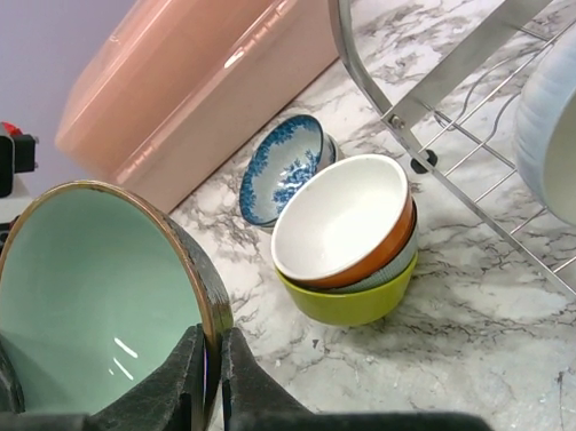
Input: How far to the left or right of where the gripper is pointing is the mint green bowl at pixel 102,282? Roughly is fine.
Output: 6 centimetres to the left
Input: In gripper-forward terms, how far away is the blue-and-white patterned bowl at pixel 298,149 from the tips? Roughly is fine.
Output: Approx. 33 centimetres
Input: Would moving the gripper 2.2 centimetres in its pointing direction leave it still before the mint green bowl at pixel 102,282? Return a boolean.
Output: True
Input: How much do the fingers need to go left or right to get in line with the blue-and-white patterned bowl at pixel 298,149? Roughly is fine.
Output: 7 centimetres to the right
